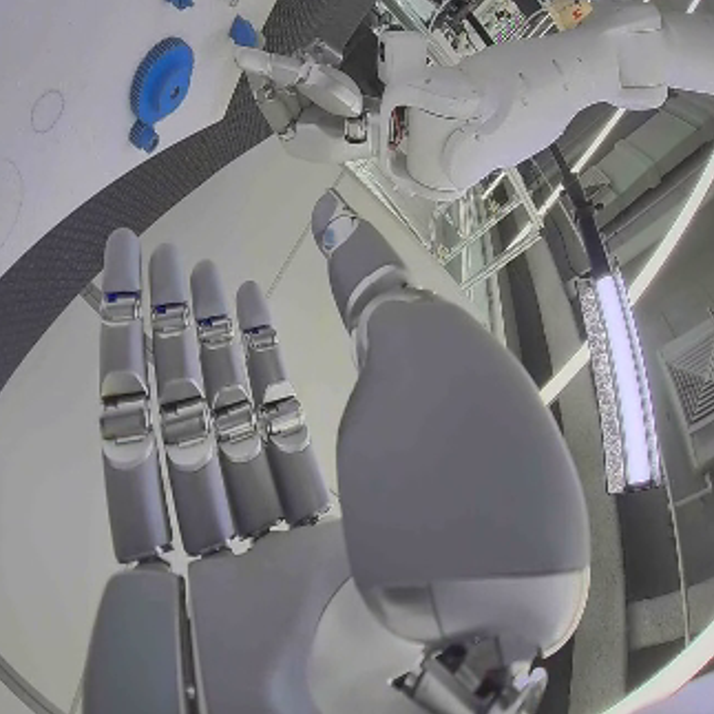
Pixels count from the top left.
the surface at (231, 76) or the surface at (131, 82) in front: the surface at (131, 82)
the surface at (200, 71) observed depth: 0.21 metres
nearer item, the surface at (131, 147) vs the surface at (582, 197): the surface at (131, 147)
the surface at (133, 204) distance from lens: 0.27 metres
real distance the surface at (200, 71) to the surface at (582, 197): 0.79 metres
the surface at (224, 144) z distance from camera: 0.40 metres
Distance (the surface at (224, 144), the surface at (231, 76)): 0.15 metres
